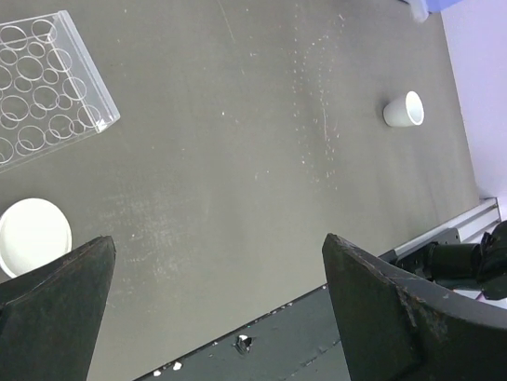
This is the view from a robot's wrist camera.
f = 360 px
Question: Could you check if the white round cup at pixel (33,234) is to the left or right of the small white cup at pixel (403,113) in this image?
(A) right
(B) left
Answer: B

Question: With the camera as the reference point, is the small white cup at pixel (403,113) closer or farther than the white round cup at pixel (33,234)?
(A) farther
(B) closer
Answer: A

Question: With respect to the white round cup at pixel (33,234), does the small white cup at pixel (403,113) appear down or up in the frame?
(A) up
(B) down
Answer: A

